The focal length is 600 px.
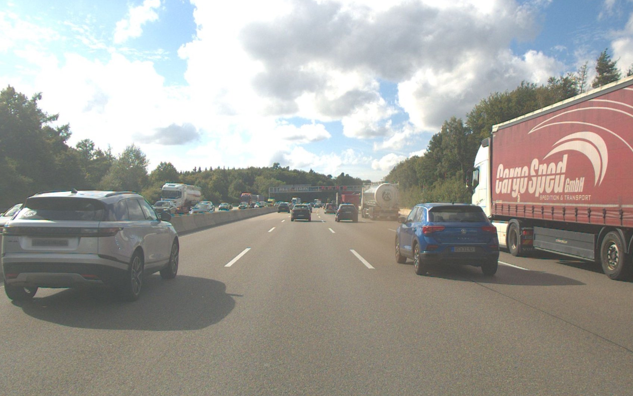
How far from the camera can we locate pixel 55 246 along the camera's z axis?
22.6ft

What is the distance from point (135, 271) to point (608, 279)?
9.49 metres

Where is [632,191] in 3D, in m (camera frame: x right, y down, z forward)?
(6.26, -0.11, 11.92)

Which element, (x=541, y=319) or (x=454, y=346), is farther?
(x=541, y=319)

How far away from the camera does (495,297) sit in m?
10.0

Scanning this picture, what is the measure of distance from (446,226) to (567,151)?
5189mm

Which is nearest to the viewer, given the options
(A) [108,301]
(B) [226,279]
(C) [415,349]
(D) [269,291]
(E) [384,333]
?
(C) [415,349]

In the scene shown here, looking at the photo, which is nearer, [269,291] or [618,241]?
[269,291]

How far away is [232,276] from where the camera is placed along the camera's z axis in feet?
41.2

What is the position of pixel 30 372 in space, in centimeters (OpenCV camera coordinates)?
(-291, 170, 612)

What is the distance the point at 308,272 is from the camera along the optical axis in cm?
1365

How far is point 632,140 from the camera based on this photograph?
12.0 metres

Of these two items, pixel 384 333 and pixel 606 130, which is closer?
pixel 384 333

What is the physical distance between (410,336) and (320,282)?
5.05 meters

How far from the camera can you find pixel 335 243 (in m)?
23.3

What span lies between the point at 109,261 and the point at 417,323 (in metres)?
4.08

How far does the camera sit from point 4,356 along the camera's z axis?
250 inches

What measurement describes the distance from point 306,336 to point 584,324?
3658 millimetres

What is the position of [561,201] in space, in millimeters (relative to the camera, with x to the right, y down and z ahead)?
(6157, 98, 15120)

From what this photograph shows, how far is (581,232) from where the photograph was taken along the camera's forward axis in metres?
15.2

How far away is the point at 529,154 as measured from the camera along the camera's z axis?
1741cm

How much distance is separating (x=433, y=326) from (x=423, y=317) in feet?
1.99

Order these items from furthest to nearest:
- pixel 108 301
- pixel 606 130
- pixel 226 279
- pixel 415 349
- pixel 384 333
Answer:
pixel 606 130 → pixel 226 279 → pixel 108 301 → pixel 384 333 → pixel 415 349
